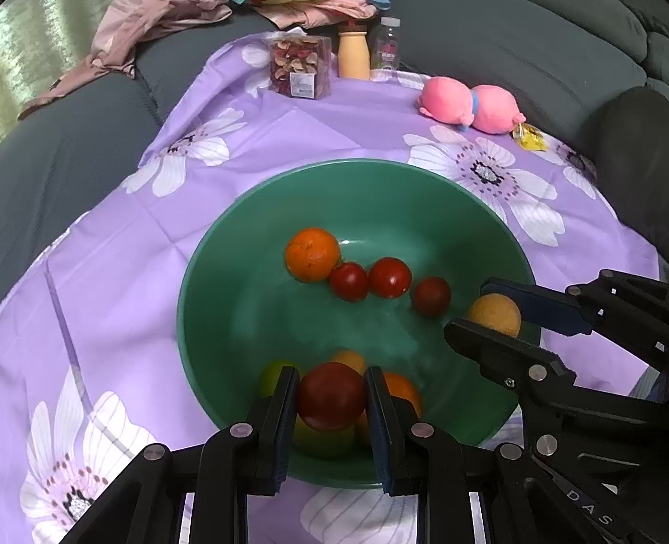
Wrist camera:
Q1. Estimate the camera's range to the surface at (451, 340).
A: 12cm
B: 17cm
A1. A

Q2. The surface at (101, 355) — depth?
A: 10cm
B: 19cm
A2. B

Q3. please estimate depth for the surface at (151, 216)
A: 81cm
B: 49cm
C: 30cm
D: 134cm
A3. C

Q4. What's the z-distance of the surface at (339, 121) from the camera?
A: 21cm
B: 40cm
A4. B

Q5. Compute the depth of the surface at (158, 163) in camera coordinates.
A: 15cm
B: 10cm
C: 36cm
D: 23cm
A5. C

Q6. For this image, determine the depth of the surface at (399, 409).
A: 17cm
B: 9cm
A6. B

